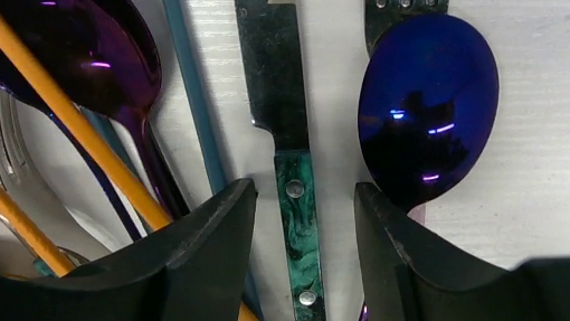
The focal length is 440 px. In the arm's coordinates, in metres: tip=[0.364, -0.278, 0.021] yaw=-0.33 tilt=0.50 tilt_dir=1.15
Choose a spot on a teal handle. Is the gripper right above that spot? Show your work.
Teal handle: at (295, 175)
Spot straight below the gripper: (305, 189)
Gap right in the picture ≈ -0.003 m
Gap up in the picture ≈ 0.009 m
Picture right, in the arm's axes = (cos(yaw), sin(yaw)) = (cos(-0.33), sin(-0.33)) = (0.946, -0.324)
Picture up, in the arm's axes = (-sin(yaw), cos(yaw)) = (0.324, 0.946)
Move = gap right × picture right + gap up × picture up = -0.003 × (0.946, -0.324) + 0.009 × (0.324, 0.946) = (0.000, 0.009) m
Goal = tip + move = (0.364, -0.278) + (0.000, 0.009) = (0.364, -0.269) m
Distance to move = √(0.000² + 0.009²) = 0.009 m
Lined up (within 0.02 m)? 0.009 < 0.02, so yes
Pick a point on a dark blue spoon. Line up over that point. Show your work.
Dark blue spoon: at (429, 88)
Spot straight below the gripper: (305, 189)
Gap right in the picture ≈ 0.035 m
Gap up in the picture ≈ 0.040 m
Picture right, in the arm's axes = (cos(yaw), sin(yaw)) = (cos(-0.33), sin(-0.33)) = (0.946, -0.324)
Picture up, in the arm's axes = (-sin(yaw), cos(yaw)) = (0.324, 0.946)
Move = gap right × picture right + gap up × picture up = 0.035 × (0.946, -0.324) + 0.040 × (0.324, 0.946) = (0.046, 0.026) m
Goal = tip + move = (0.364, -0.278) + (0.046, 0.026) = (0.410, -0.252) m
Distance to move = √(0.046² + 0.026²) = 0.053 m
Already lined up (within 0.02 m)? 0.053 ≥ 0.02, so no
